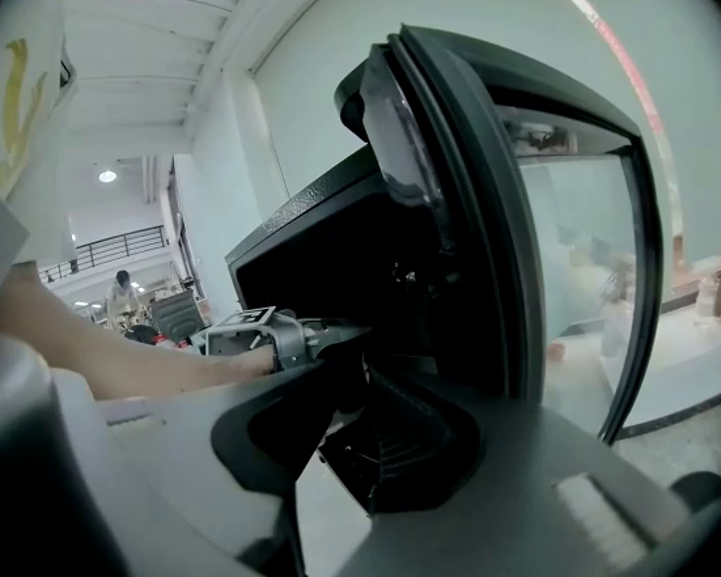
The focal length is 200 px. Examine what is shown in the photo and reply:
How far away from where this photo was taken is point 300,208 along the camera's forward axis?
15.3 centimetres

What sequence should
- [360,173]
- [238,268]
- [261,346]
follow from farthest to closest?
[238,268] > [261,346] > [360,173]

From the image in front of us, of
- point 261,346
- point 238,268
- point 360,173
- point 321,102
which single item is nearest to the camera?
point 360,173

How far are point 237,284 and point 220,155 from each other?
1.485 meters

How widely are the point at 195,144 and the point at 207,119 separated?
43.7 cm

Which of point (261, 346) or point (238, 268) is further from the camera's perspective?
point (238, 268)

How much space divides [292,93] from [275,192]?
23.78 inches

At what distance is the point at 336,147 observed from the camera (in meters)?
0.783

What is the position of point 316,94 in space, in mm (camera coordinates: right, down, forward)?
(-223, -970, 717)

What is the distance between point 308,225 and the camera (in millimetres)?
155

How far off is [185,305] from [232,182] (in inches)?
52.73

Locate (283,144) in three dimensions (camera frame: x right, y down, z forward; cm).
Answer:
(-46.1, -85.0, 95.4)

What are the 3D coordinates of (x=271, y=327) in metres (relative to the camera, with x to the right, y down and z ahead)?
(-0.081, 0.037, 0.172)

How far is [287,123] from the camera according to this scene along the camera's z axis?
0.880m

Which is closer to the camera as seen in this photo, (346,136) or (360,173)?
(360,173)

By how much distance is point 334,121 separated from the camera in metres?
0.732

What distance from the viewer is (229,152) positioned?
991 millimetres

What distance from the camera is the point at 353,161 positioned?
11.0 centimetres

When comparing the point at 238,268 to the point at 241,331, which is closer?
the point at 241,331

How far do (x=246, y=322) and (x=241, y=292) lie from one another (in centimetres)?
15.6

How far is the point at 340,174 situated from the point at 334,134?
2.999 ft

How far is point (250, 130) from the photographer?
2.989ft

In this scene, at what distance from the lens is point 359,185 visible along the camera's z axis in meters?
0.115
